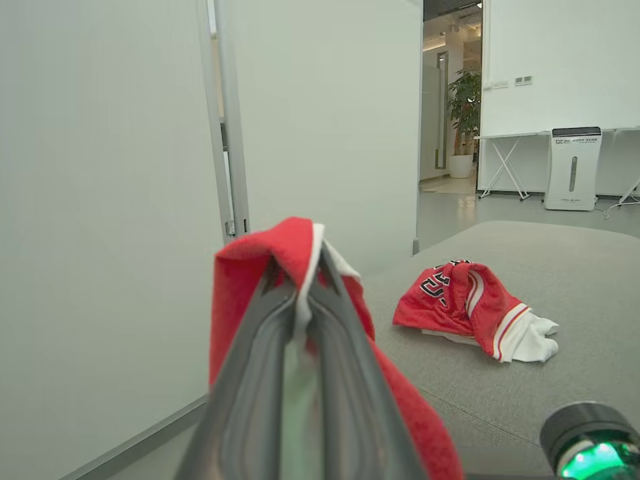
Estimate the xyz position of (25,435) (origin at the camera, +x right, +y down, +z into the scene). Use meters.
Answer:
(-0.514, 0.345, 0.513)

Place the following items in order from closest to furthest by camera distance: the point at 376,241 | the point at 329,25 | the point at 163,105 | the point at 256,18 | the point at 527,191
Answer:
the point at 163,105 → the point at 256,18 → the point at 329,25 → the point at 376,241 → the point at 527,191

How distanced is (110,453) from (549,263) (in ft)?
3.414

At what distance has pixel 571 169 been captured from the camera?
2784 millimetres

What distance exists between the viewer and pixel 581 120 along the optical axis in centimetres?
302.4

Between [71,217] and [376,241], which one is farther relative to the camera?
[376,241]

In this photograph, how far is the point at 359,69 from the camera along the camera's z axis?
3.499ft

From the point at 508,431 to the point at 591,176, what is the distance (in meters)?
3.124

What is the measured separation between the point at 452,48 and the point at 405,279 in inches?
182.61

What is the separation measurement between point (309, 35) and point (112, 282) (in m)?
0.796

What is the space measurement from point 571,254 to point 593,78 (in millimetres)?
3014

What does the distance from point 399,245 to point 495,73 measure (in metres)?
3.036

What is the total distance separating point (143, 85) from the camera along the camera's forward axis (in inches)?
23.10

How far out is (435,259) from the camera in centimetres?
86.0

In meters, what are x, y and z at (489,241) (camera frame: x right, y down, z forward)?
(0.493, 0.003, 0.998)

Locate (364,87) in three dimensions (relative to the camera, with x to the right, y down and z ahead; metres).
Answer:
(0.148, -0.512, 1.096)

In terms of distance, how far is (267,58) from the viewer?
2.585 feet

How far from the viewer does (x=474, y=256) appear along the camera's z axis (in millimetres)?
869

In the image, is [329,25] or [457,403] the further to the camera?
[329,25]

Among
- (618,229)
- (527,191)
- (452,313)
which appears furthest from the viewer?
(527,191)

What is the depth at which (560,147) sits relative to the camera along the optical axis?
9.114 feet

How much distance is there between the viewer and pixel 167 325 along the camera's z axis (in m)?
0.693

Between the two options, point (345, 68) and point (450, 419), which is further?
point (345, 68)
